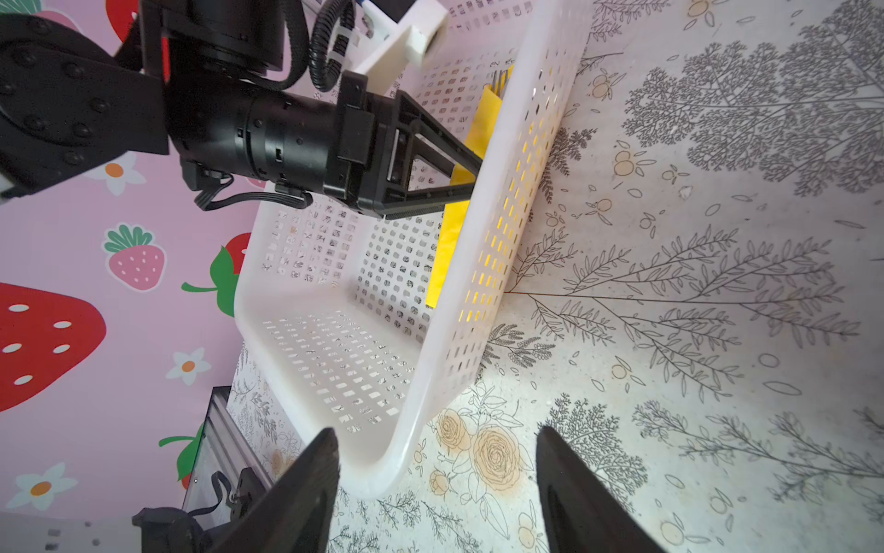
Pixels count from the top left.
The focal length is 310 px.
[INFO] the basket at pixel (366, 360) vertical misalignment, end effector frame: Down: 9.3 cm
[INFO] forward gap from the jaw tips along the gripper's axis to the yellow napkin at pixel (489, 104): 21.6 cm
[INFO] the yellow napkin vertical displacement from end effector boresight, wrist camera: Up: 8.6 cm
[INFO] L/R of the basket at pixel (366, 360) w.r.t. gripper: Left
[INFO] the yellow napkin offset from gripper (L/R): Right: 4.6 cm
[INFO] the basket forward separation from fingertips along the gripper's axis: 14.0 cm
